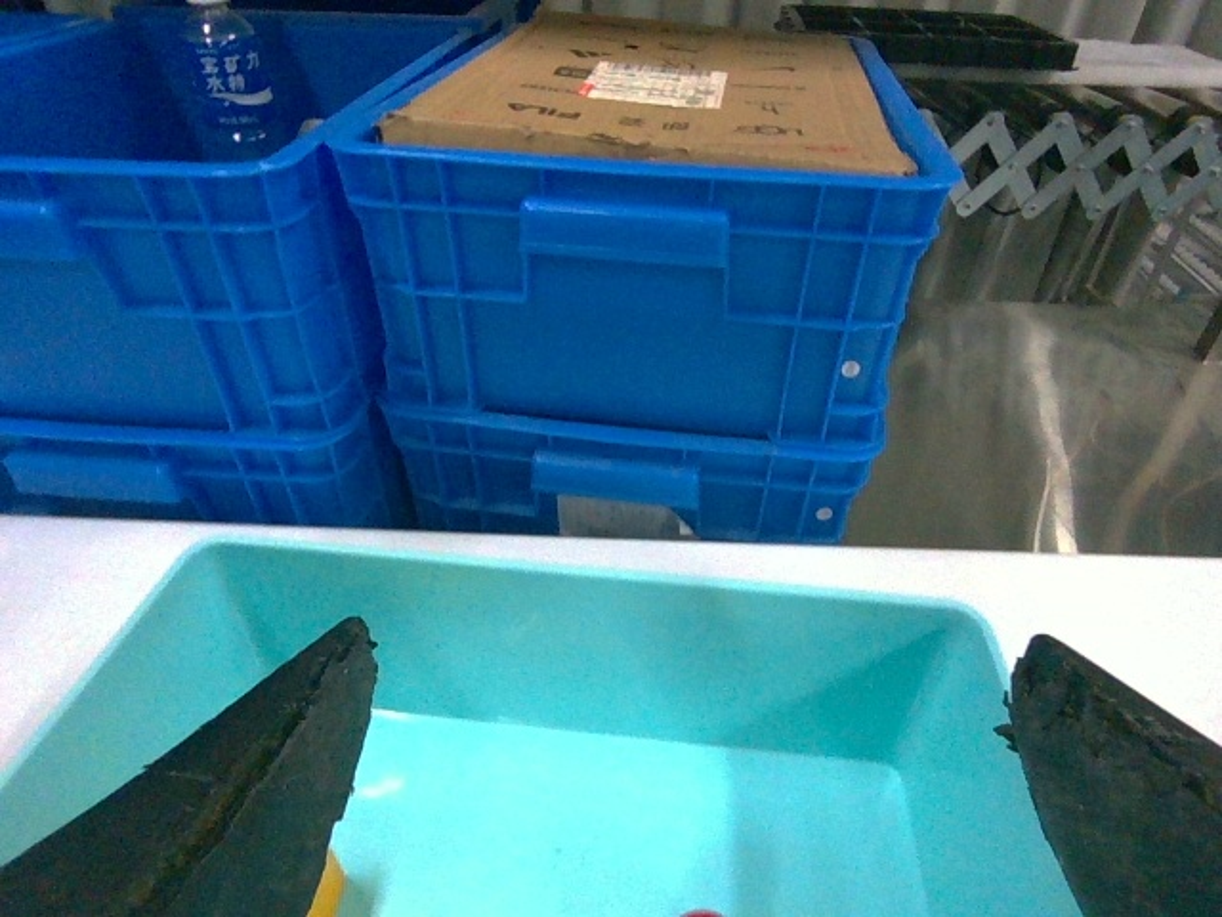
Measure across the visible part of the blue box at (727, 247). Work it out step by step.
Actual size ~ 29.3 cm
Opposite edges: (373, 265), (932, 238)
Size in pixels = sqrt((932 - 373)**2 + (265 - 238)**2) = 560 px
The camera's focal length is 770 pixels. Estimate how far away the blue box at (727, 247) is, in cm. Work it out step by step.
Distance from the camera = focal length * actual size / size in pixels = 770 * 29.3 / 560 = 40.3 cm
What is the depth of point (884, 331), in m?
0.410
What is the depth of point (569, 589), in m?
0.303
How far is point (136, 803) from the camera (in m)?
0.067
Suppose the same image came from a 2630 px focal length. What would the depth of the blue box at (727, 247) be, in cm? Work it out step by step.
Distance from the camera = focal length * actual size / size in pixels = 2630 * 29.3 / 560 = 137.6 cm
